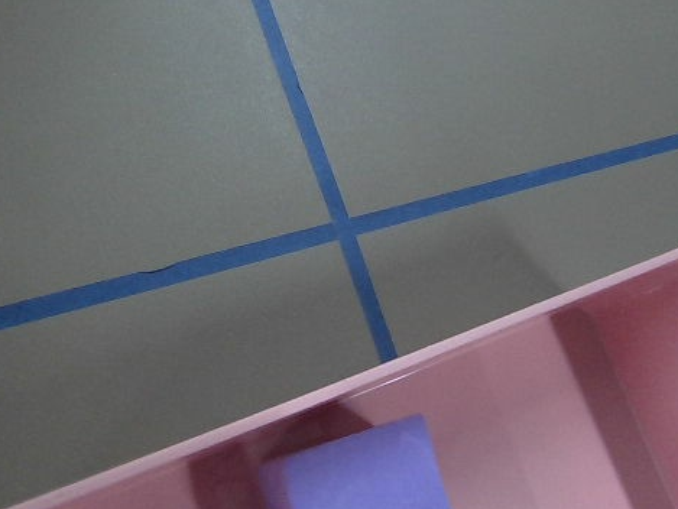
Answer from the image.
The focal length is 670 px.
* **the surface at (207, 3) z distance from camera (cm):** 37
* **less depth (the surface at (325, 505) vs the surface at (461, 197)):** surface at (325, 505)
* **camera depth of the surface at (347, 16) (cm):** 39
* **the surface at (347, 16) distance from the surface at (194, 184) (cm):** 14
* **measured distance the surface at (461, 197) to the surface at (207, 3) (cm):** 18
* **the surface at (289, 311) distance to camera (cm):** 34
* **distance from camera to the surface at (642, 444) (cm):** 36
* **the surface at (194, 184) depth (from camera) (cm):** 34
